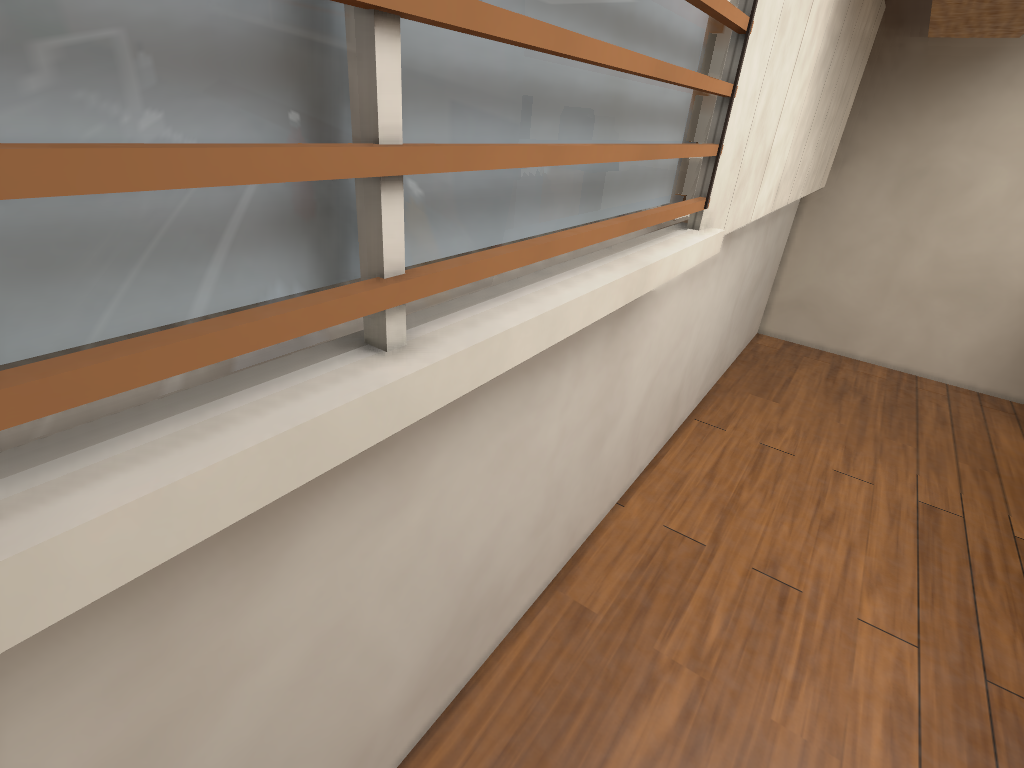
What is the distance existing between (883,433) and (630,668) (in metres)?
1.831

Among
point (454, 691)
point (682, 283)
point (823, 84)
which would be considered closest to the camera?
point (454, 691)

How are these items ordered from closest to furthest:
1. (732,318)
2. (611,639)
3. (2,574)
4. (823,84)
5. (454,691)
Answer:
1. (2,574)
2. (454,691)
3. (611,639)
4. (823,84)
5. (732,318)

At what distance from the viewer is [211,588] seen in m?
0.521

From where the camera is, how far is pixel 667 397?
1.887m

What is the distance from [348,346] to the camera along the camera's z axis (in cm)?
47.3

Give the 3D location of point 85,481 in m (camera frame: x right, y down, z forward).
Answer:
(-0.239, 0.055, 0.291)

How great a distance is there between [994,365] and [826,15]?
2300 mm

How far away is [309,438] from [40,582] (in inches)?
6.09

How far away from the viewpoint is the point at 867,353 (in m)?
3.056

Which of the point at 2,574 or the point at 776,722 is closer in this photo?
the point at 2,574

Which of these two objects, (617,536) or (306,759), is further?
(617,536)

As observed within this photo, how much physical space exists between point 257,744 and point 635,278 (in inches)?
32.09

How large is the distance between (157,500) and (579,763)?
3.587 ft

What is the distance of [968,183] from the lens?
255.9 centimetres

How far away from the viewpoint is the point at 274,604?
23.64 inches

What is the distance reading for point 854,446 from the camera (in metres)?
2.223

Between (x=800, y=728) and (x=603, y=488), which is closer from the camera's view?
(x=800, y=728)

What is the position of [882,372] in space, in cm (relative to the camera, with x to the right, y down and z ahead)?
(211.3, -6.6, 295.8)

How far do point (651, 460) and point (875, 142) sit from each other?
7.146 ft

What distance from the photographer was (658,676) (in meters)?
1.233

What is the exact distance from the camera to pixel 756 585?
4.931 ft

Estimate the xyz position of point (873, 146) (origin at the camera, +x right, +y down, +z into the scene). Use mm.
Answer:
(1894, -1244, 2718)
